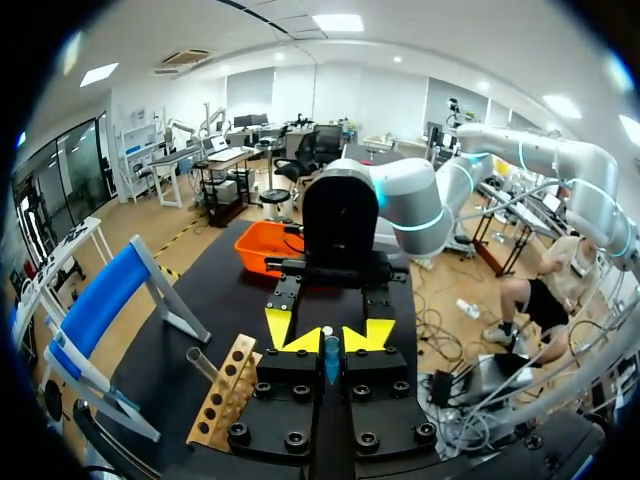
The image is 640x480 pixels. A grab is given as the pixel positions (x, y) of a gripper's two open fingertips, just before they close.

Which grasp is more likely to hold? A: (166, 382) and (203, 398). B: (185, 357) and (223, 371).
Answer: B

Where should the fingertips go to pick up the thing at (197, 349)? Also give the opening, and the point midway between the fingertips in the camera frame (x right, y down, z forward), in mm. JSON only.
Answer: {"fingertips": [[193, 374], [213, 353]], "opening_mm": 42, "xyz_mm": [-160, 144, 204]}

